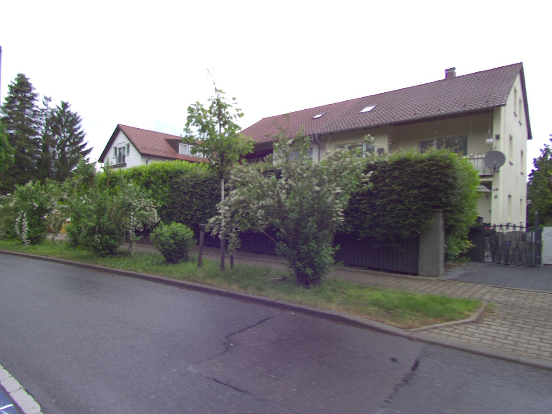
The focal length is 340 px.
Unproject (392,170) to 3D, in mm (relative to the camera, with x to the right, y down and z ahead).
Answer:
(2525, -767, 7749)

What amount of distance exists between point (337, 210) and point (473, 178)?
3.50 metres

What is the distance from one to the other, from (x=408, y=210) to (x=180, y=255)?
5470 mm

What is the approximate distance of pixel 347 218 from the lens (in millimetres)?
4970

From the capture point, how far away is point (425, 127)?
18.2m

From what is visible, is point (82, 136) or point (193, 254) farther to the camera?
point (82, 136)

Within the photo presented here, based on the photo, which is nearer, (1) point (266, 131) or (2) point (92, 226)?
(1) point (266, 131)

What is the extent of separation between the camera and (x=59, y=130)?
1607 inches

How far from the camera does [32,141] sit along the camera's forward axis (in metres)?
37.8

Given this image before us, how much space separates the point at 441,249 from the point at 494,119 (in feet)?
39.9

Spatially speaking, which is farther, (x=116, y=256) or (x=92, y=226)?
(x=116, y=256)

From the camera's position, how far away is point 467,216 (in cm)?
737

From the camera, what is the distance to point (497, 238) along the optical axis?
33.2 feet

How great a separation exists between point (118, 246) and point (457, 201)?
9.17 metres

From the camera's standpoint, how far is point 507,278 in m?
6.99

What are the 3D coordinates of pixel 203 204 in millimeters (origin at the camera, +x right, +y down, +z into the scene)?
(-2436, -70, 11271)

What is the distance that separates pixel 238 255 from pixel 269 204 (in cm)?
564

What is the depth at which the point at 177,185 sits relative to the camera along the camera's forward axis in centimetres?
1219

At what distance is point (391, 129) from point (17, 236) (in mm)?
18078

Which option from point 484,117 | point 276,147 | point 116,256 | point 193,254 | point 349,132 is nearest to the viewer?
point 276,147

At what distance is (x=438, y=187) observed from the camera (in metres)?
7.21

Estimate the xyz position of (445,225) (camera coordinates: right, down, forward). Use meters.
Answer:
(3.42, 0.35, 7.24)

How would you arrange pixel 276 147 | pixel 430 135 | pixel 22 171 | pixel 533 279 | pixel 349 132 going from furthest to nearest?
1. pixel 22 171
2. pixel 349 132
3. pixel 430 135
4. pixel 533 279
5. pixel 276 147
